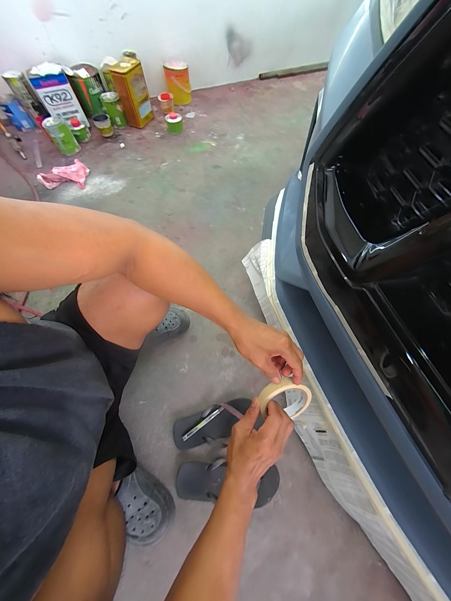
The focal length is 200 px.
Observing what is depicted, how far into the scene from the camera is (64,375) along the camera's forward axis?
240 millimetres

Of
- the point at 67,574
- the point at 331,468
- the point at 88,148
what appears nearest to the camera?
the point at 67,574

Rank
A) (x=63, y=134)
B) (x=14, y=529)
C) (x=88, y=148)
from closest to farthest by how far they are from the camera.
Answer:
(x=14, y=529) < (x=63, y=134) < (x=88, y=148)

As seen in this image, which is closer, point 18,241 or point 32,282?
point 18,241

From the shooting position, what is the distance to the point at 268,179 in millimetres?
1032

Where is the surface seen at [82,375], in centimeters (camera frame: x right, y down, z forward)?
(-20.0, 10.5, 27.8)

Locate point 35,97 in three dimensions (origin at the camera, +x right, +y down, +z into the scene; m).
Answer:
(-1.013, -1.089, 1.063)

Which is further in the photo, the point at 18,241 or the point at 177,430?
the point at 177,430

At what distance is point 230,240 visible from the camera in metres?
0.89

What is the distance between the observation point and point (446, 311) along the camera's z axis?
23.4 cm

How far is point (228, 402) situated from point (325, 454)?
0.28 meters

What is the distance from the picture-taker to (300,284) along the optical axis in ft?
1.37

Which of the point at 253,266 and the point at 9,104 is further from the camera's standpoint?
the point at 9,104

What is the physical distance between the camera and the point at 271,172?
1053mm

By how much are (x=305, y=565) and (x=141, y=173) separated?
5.188ft

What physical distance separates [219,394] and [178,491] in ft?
0.85

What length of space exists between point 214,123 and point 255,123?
0.859 feet

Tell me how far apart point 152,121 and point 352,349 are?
5.446 feet

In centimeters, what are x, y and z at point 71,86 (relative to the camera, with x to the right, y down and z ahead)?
(-80.8, -112.5, 104.5)

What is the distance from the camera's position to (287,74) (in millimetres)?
1602

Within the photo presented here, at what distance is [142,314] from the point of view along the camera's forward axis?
37.2cm

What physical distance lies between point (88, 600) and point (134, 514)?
12.79 inches

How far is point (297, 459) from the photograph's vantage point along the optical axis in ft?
1.86
